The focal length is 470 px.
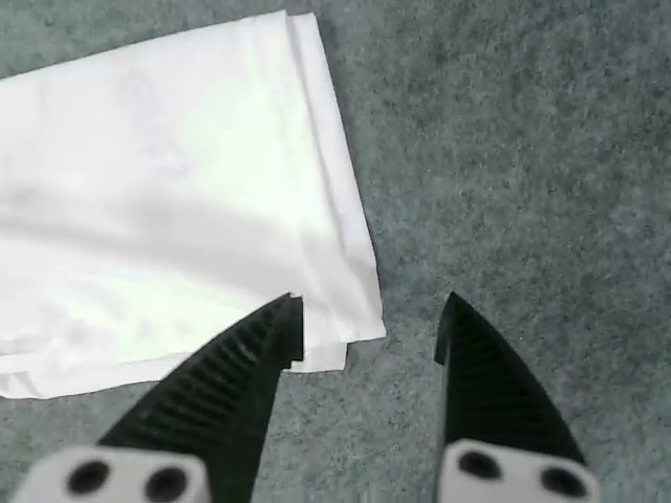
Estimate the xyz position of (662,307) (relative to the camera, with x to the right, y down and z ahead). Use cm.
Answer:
(13.4, 2.5, 19.1)

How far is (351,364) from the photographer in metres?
0.209

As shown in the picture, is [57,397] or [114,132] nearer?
[114,132]

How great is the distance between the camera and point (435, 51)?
17.7 centimetres

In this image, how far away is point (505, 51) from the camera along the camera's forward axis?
17.5 cm

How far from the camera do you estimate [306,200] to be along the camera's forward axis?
0.193m

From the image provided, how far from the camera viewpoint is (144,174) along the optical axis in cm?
19.7

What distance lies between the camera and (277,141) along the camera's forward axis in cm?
18.9

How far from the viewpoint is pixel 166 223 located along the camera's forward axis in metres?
0.200

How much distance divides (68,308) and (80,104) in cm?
8.9

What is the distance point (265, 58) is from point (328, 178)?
5.2cm

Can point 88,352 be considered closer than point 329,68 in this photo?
No

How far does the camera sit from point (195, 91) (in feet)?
0.618

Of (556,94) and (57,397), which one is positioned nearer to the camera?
(556,94)

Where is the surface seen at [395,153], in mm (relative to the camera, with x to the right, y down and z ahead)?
(26, -36, 186)

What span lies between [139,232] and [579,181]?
0.178m

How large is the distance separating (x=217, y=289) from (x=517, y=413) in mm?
145

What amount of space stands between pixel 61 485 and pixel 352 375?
5.96 inches

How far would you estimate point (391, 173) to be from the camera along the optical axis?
18.8 cm

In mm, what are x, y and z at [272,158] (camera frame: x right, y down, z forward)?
(-23, -35, 191)

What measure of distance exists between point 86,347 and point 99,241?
0.168ft
